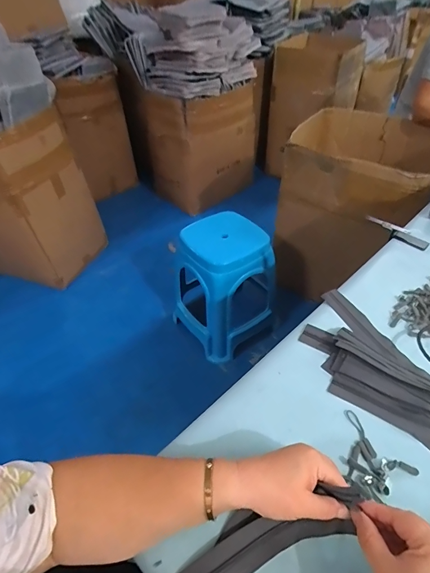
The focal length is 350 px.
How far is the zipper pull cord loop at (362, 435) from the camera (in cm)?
45.6
